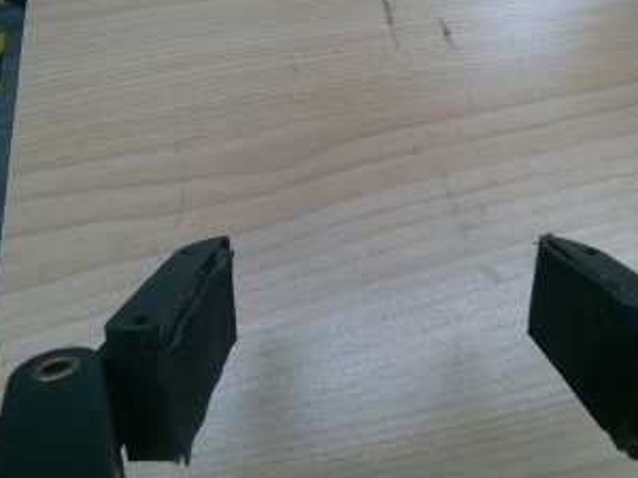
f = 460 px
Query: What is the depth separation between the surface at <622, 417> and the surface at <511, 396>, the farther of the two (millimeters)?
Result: ~57 millimetres
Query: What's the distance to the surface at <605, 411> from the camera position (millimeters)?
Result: ~77 millimetres
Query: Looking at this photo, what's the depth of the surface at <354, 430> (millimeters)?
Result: ~128 millimetres
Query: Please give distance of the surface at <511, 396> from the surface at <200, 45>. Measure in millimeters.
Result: ~175 millimetres
